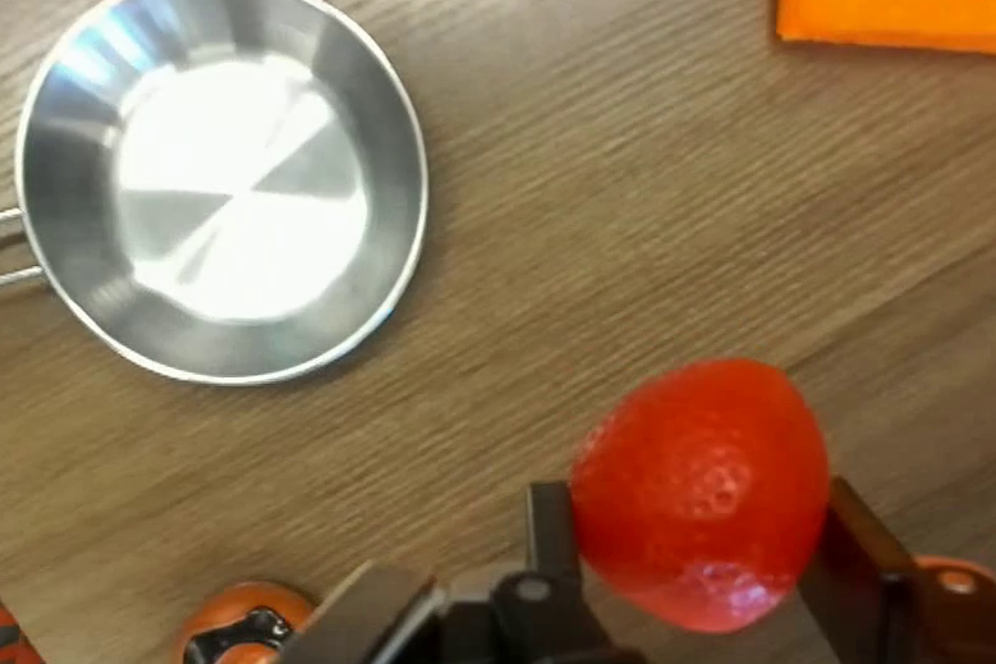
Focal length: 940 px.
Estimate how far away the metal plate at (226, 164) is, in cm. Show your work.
Real size ≈ 13.6 cm
Edge pixels: (18, 182), (427, 182)
Apparent size = 427 − 18 = 409 px
Depth = focal length × real size ÷ apparent size = 940 × 13.6 ÷ 409 = 31.3 cm
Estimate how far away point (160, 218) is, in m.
0.338
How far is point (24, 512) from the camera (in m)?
0.353
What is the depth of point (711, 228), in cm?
35.5
